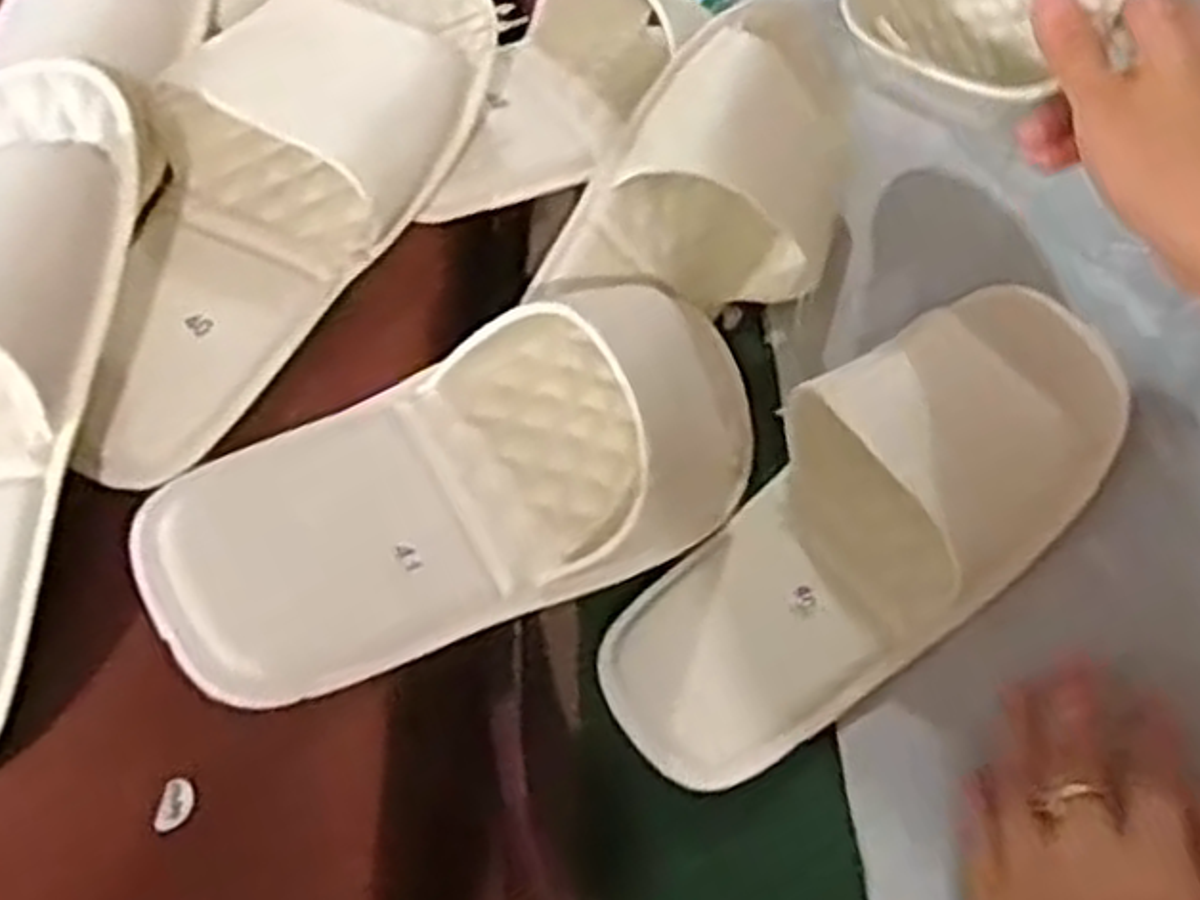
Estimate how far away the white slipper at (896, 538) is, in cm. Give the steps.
Opposite edges: (612, 717), (1095, 330)
Actual span across the view ≈ 22.5 cm
Apparent span = √((1095 - 612)² + (717 - 330)²) = 619 px
Focal length ≈ 1270 px
Depth = focal length · actual span / apparent span = 1270 · 22.5 / 619 = 46.2 cm
